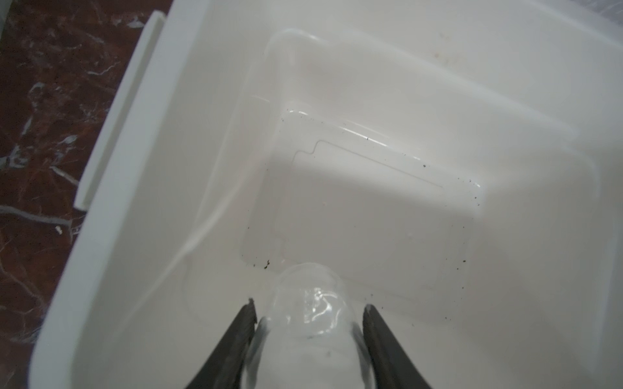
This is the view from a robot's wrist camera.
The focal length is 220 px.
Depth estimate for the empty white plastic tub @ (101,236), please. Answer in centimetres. About 7.7 centimetres.
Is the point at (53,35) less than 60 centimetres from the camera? yep
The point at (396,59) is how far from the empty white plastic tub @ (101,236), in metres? Close to 0.181 metres.
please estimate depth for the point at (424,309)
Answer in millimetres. It's about 264 millimetres away.
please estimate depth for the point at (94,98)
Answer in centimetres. 24.0 centimetres.
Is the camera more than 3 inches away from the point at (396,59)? yep
